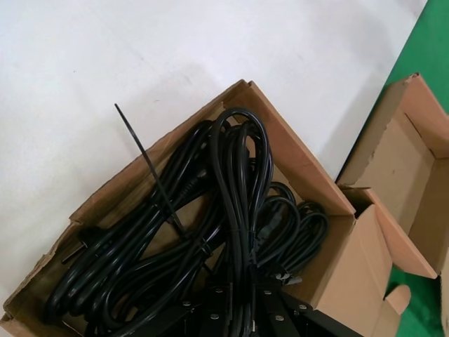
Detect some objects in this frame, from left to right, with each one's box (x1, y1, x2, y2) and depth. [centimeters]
1. brown cardboard box: [0, 81, 410, 337], 30.8 cm
2. brown cardboard box: [337, 74, 449, 329], 45.5 cm

